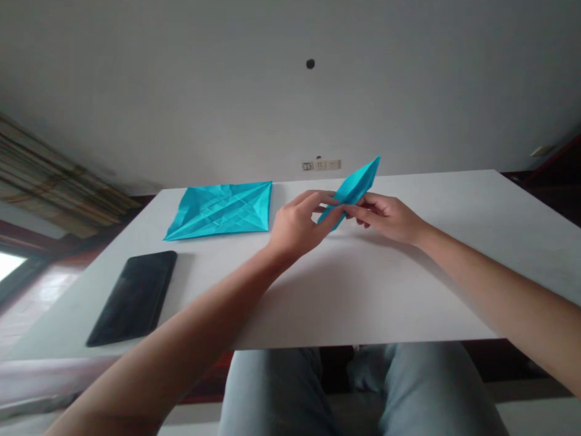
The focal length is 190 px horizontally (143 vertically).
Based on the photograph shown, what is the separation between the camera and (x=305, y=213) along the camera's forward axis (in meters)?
0.25

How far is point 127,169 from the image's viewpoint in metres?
1.43

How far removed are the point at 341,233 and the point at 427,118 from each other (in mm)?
1430

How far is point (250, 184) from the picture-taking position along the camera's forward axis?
0.52 meters

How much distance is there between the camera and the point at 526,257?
246 mm

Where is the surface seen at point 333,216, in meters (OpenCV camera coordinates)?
(0.063, -0.003, 0.270)

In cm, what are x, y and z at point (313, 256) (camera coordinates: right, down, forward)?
(3.9, 8.6, 31.6)

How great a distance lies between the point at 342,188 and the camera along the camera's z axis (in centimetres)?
27.8

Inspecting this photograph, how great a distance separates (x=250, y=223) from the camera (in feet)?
1.32

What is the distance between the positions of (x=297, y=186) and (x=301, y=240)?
299mm

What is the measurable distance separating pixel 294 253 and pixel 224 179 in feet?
4.38

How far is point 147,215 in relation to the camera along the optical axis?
490 mm

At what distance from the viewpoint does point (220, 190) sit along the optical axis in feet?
1.68

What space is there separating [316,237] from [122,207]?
1.94 m

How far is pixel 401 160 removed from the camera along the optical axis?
1200 mm

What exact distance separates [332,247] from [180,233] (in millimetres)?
305

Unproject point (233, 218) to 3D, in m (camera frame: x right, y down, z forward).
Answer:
(-0.120, 0.002, 0.437)
